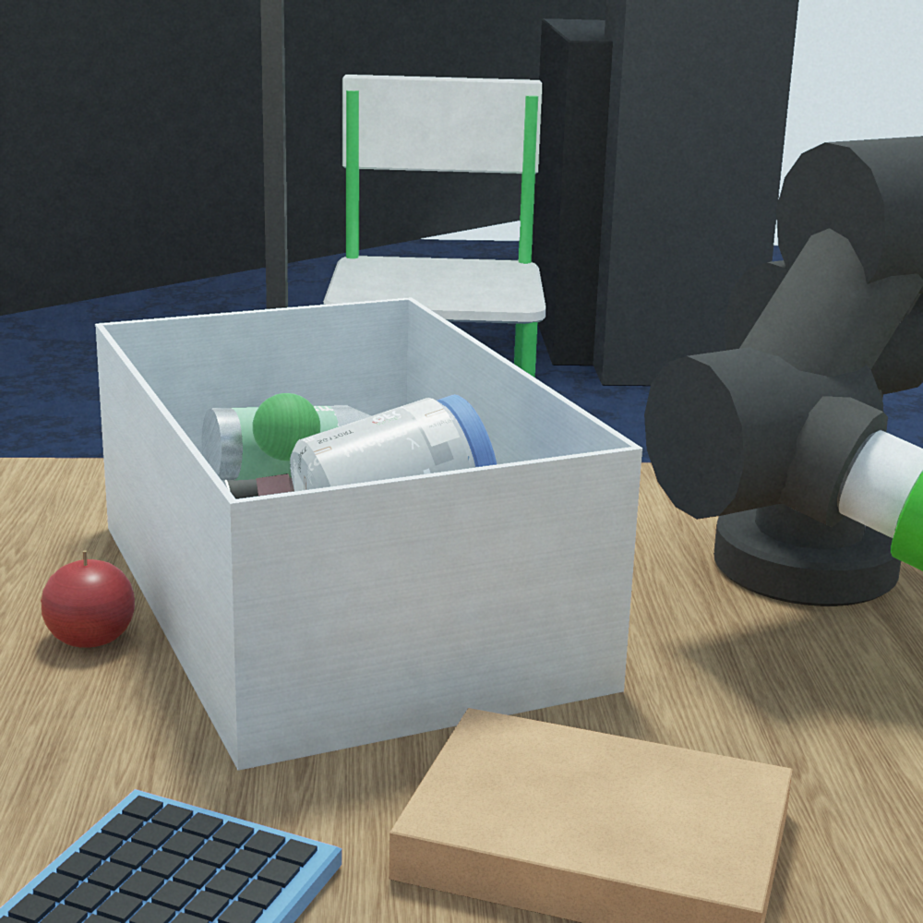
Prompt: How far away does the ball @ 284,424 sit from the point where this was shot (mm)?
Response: 999

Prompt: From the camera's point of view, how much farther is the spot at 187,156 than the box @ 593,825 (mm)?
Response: 3984

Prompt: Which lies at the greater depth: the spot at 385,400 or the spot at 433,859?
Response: spot at 385,400

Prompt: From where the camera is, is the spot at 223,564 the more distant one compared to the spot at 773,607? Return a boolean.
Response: false

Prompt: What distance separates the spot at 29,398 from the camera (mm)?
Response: 3763

